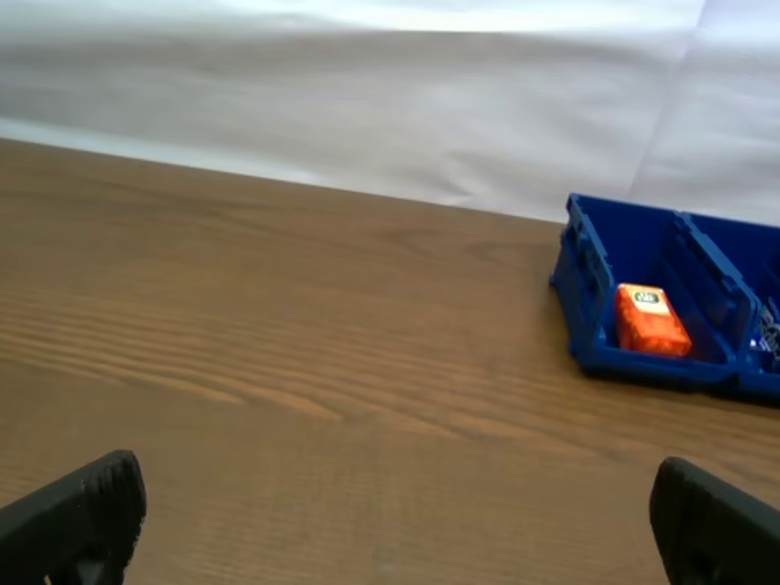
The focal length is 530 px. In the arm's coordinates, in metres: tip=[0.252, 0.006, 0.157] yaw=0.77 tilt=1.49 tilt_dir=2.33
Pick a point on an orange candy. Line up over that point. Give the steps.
Orange candy: pixel (652, 332)
Spot straight below the gripper: below the image
Offset right in the image ~ 0.186 m
Offset up in the image ~ 0.247 m
Image right, in the arm's axes = (cos(yaw), sin(yaw)) = (cos(0.77), sin(0.77)) = (0.718, 0.696)
Image up, in the arm's axes = (-sin(yaw), cos(yaw)) = (-0.696, 0.718)
Move = offset right * image right + offset up * image up = 0.186 * (0.718, 0.696) + 0.247 * (-0.696, 0.718) = (-0.038, 0.307) m
Target = tip + move = (0.252, 0.006) + (-0.038, 0.307) = (0.214, 0.313) m
Length of the move = sqrt((-0.038)**2 + 0.307**2) = 0.309 m
Lined up to begin with (within 0.02 m)? 0.309 >= 0.02, so no
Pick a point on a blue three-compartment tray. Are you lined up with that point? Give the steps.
Blue three-compartment tray: pixel (649, 257)
Spot straight below the gripper: below the image
Offset right in the image ~ 0.229 m
Offset up in the image ~ 0.371 m
Image right, in the arm's axes = (cos(yaw), sin(yaw)) = (cos(0.77), sin(0.77)) = (0.718, 0.696)
Image up, in the arm's axes = (-sin(yaw), cos(yaw)) = (-0.696, 0.718)
Move = offset right * image right + offset up * image up = 0.229 * (0.718, 0.696) + 0.371 * (-0.696, 0.718) = (-0.094, 0.426) m
Target = tip + move = (0.252, 0.006) + (-0.094, 0.426) = (0.158, 0.432) m
Length of the move = sqrt((-0.094)**2 + 0.426**2) = 0.436 m
Lined up (within 0.02 m)? 0.436 >= 0.02, so no
